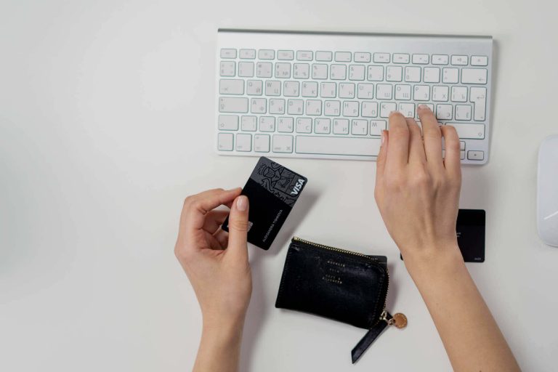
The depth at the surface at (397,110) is 65.5 cm.
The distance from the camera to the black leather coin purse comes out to 65.6 cm.
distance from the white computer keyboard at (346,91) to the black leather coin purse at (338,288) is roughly 20.3 cm
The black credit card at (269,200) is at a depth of 65.6 cm.
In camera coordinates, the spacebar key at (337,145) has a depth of 66.0 cm.
